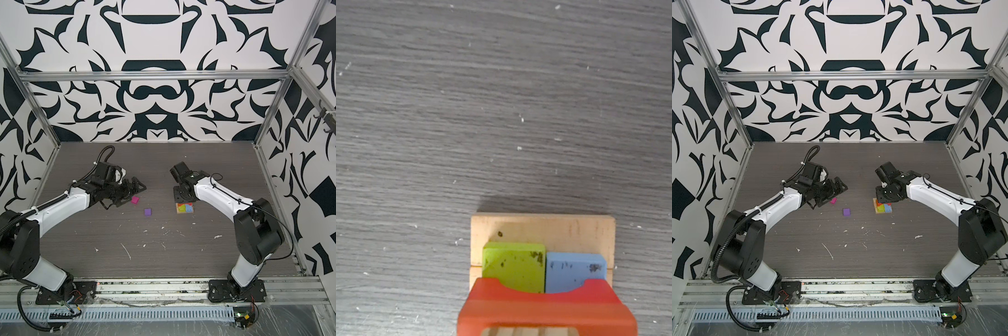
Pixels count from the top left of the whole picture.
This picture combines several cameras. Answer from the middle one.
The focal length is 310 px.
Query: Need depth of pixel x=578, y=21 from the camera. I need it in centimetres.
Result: About 16.7 centimetres.
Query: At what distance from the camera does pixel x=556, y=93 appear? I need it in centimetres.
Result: About 16.8 centimetres.
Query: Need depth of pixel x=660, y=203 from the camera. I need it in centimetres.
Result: About 16.0 centimetres.
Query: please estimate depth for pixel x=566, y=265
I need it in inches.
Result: About 5.4 inches.
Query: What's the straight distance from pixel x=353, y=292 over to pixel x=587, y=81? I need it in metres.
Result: About 0.170 metres.
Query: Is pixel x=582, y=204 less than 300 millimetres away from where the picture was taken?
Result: Yes.
